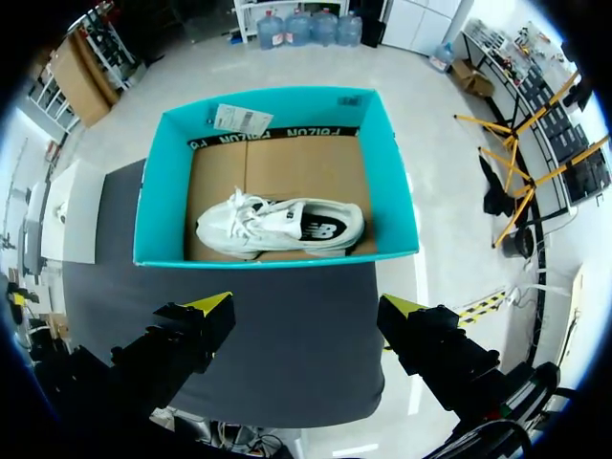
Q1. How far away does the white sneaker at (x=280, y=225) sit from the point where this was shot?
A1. About 27.8 centimeters from the camera.

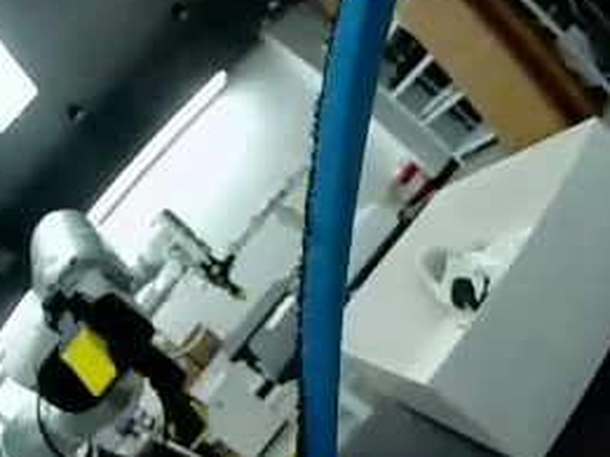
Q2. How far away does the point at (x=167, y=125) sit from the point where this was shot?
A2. About 469.9 centimeters from the camera.

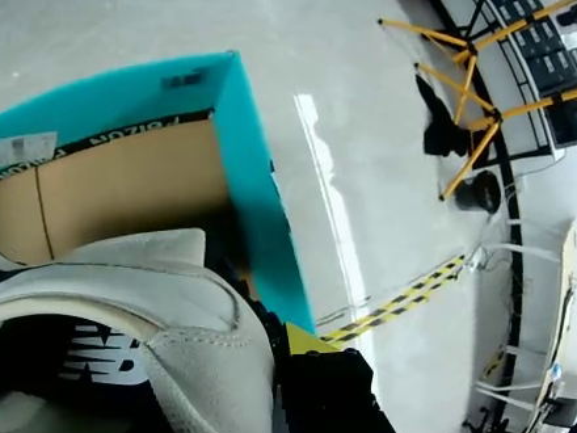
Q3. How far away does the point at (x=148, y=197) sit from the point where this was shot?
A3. About 30.8 centimeters from the camera.

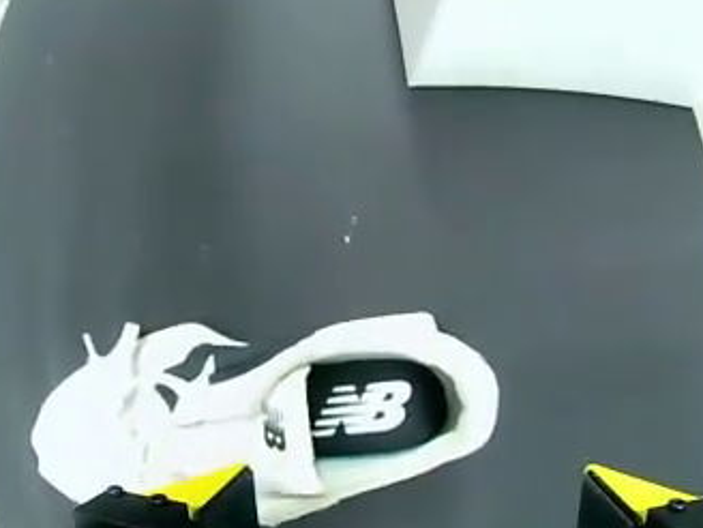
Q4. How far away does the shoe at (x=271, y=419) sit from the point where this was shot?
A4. About 18.4 centimeters from the camera.

